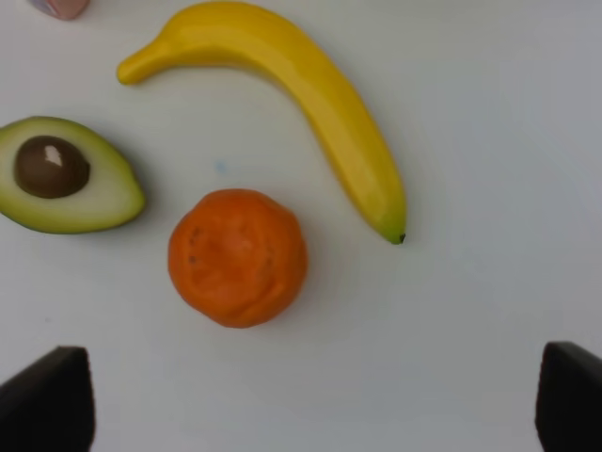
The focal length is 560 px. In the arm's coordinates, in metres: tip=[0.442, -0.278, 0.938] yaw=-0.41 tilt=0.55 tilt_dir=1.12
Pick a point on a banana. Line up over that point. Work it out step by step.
Banana: at (301, 89)
Spot straight below the gripper: (299, 341)
Offset right in the image ≈ 0.001 m
Offset up in the image ≈ 0.139 m
Image right, in the arm's axes = (cos(yaw), sin(yaw)) = (cos(-0.41), sin(-0.41)) = (0.917, -0.399)
Image up, in the arm's axes = (-sin(yaw), cos(yaw)) = (0.399, 0.917)
Move = offset right * image right + offset up * image up = 0.001 * (0.917, -0.399) + 0.139 * (0.399, 0.917) = (0.056, 0.127) m
New position = tip + move = (0.442, -0.278) + (0.056, 0.127) = (0.498, -0.151) m
Length of the move = sqrt(0.056^2 + 0.127^2) = 0.139 m
Lined up already (within 0.02 m)? 0.139 >= 0.02, so no
